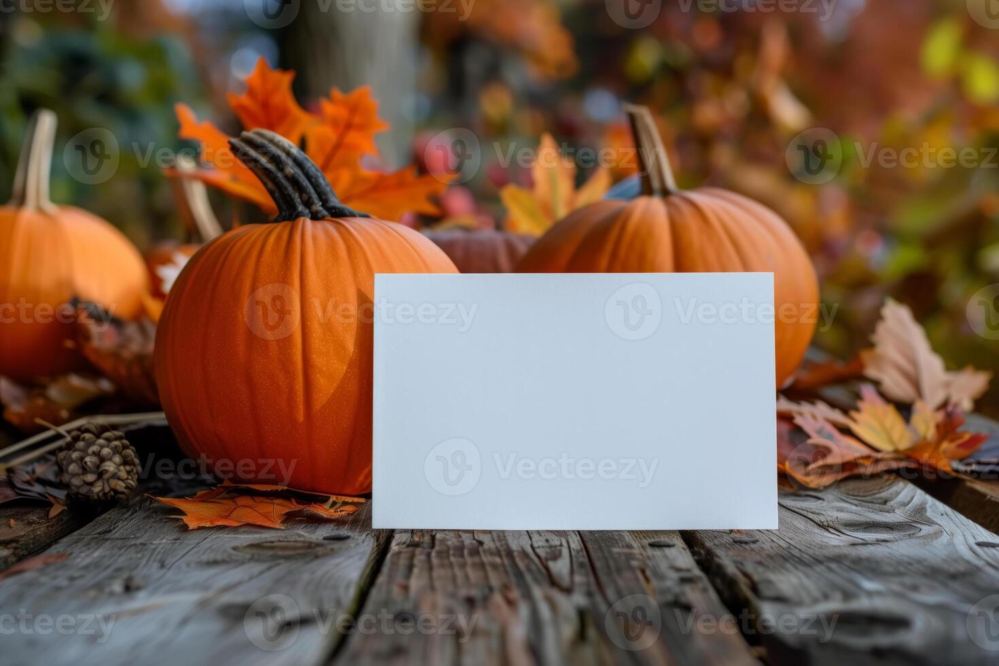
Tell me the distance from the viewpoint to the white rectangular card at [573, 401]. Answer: Close to 48.9cm.
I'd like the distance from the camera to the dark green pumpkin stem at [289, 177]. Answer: The depth is 53.6cm.
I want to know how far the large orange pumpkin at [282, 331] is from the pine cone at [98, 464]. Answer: It comes to 10.8cm.
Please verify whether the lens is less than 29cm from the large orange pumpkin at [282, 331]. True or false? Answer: false
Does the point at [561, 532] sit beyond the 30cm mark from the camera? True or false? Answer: true
